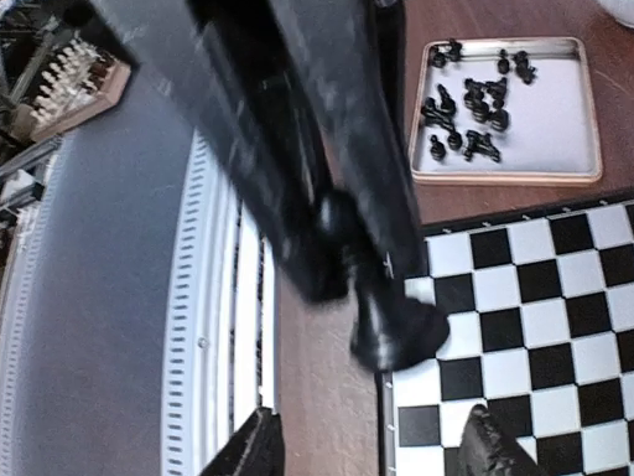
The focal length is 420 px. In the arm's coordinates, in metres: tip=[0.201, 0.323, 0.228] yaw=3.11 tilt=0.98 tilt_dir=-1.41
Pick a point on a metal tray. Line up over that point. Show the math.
Metal tray: at (549, 145)
Going straight down, the gripper lands at: (454, 424)
Offset right in the picture: about 0.108 m
Offset up in the picture: about 0.219 m
Picture right, in the arm's axes = (cos(yaw), sin(yaw)) = (cos(3.11), sin(3.11)) = (-1.000, 0.032)
Picture up, in the arm's axes = (-sin(yaw), cos(yaw)) = (-0.032, -1.000)
Move = offset right * picture right + offset up * picture up = 0.108 * (-1.000, 0.032) + 0.219 * (-0.032, -1.000) = (-0.115, -0.216) m
Goal = tip + move = (0.201, 0.323) + (-0.115, -0.216) = (0.086, 0.107) m
Distance to move = sqrt((-0.115)^2 + (-0.216)^2) = 0.245 m
Lined up already (within 0.02 m)? 0.245 >= 0.02, so no
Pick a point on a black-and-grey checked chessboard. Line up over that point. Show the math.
Black-and-grey checked chessboard: at (562, 322)
Going straight down, the gripper lands at: (454, 424)
Offset right in the picture: about 0.083 m
Offset up in the picture: about 0.061 m
Picture right, in the arm's axes = (cos(yaw), sin(yaw)) = (cos(3.11), sin(3.11)) = (-1.000, 0.032)
Picture up, in the arm's axes = (-sin(yaw), cos(yaw)) = (-0.032, -1.000)
Move = offset right * picture right + offset up * picture up = 0.083 * (-1.000, 0.032) + 0.061 * (-0.032, -1.000) = (-0.085, -0.058) m
Goal = tip + move = (0.201, 0.323) + (-0.085, -0.058) = (0.116, 0.265) m
Distance to move = sqrt((-0.085)^2 + (-0.058)^2) = 0.103 m
Lined up already (within 0.02 m)? 0.103 >= 0.02, so no
